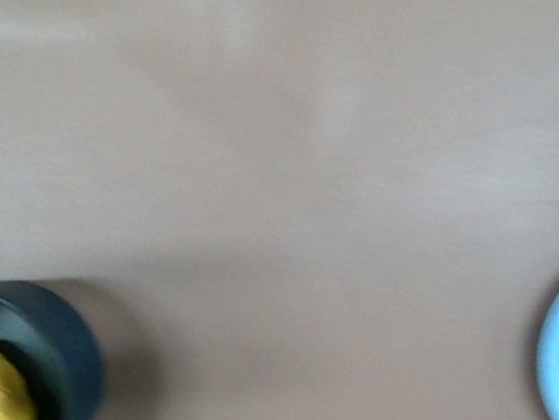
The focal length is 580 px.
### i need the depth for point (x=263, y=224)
about 477 mm

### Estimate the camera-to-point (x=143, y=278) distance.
about 485 mm

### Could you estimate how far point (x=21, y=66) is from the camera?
about 499 mm

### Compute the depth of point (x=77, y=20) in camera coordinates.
about 495 mm

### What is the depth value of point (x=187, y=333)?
about 480 mm

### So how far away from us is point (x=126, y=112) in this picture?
about 490 mm

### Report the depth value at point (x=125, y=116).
about 490 mm

